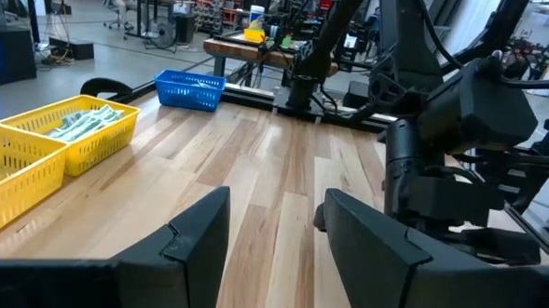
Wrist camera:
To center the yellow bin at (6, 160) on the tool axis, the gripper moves 313 mm left and 77 mm down.
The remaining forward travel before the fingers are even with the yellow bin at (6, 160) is 245 mm.
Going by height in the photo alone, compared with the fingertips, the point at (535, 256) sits lower.
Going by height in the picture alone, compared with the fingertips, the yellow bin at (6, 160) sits higher.
